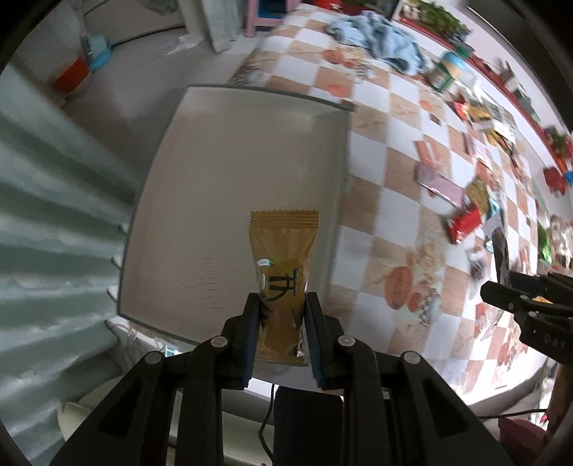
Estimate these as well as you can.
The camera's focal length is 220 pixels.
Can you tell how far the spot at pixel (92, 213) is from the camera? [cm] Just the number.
46.9

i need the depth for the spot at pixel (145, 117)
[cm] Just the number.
74.7

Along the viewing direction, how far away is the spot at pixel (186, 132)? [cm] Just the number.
20.9

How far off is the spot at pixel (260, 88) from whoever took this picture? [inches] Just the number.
8.2

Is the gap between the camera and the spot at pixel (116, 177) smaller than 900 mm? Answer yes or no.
Yes.

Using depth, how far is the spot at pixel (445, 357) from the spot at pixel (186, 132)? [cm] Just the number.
42.0

